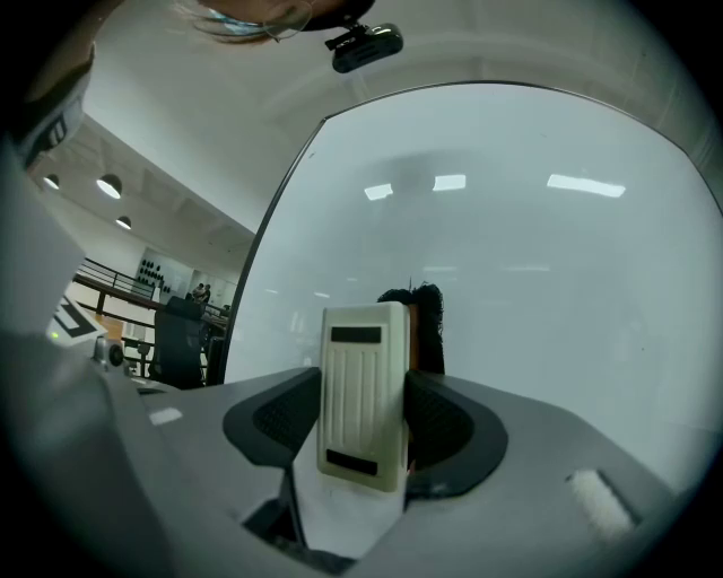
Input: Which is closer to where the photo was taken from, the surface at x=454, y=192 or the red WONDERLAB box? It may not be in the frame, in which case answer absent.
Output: absent
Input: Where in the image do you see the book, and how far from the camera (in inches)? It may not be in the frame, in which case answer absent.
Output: absent
Input: Need depth of the surface at x=249, y=147 from the camera.
Output: 62.3 in.
Input: The eraser is how far from the camera? It may not be in the frame, in which case answer absent.
Output: 3.2 in.
